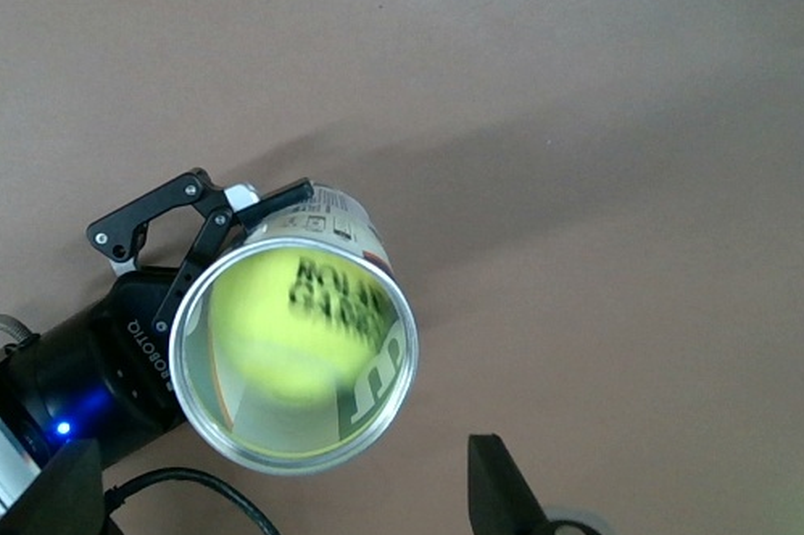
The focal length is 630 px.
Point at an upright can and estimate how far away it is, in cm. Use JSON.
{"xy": [297, 347], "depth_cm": 21.4}
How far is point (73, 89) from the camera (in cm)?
36.5
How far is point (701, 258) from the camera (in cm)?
39.9
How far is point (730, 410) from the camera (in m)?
0.425
